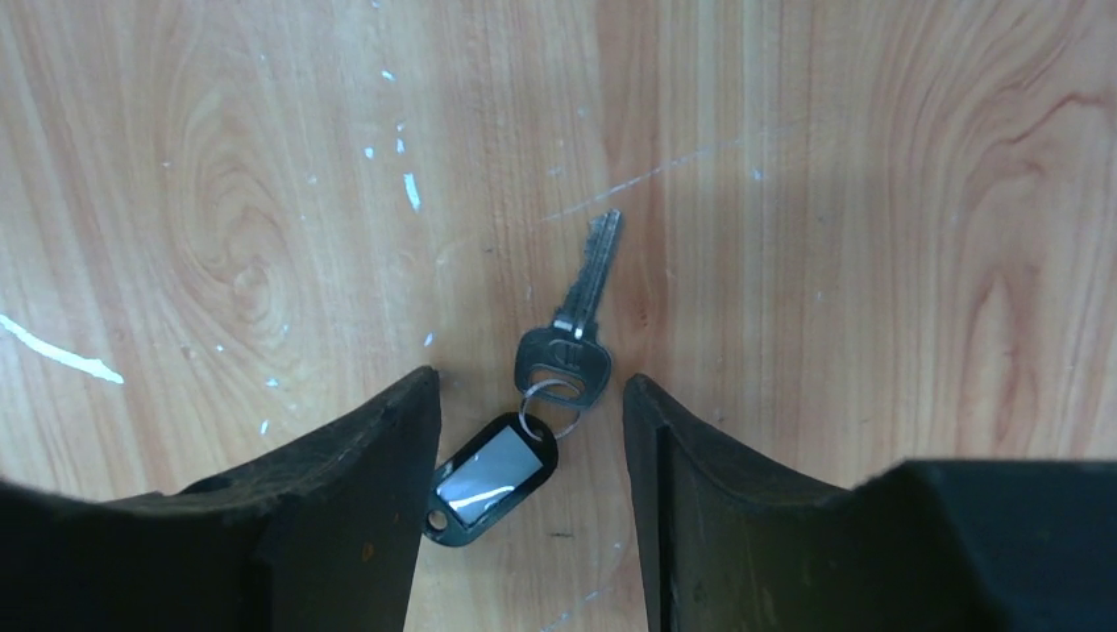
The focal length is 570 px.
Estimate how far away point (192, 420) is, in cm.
15.6
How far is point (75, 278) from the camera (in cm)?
14.5
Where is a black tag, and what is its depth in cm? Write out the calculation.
Pixel: (506, 461)
Edge pixels: (460, 450), (511, 509)
Size in pixels = √((511 − 460)² + (509 − 450)²) = 78 px
Actual size ≈ 2.2 cm
Depth = focal length × actual size ÷ size in pixels = 570 × 2.2 ÷ 78 = 16.1 cm
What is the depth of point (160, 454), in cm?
16.0
